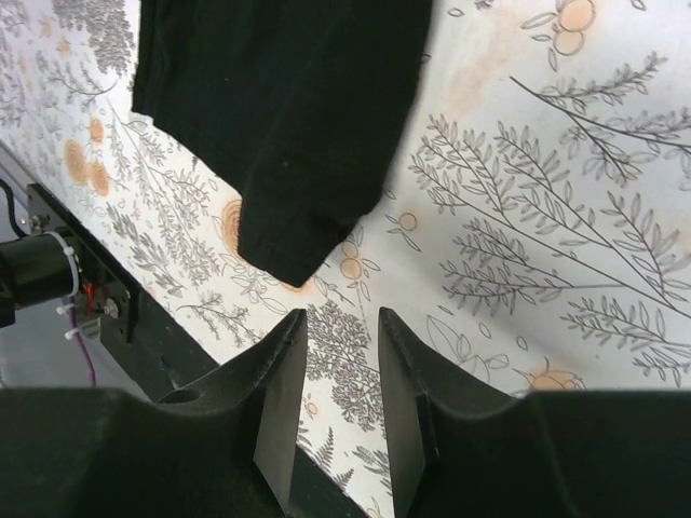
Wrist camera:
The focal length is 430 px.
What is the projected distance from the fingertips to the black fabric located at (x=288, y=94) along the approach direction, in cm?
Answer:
9.4cm
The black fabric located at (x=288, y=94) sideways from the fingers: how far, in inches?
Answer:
0.9in left
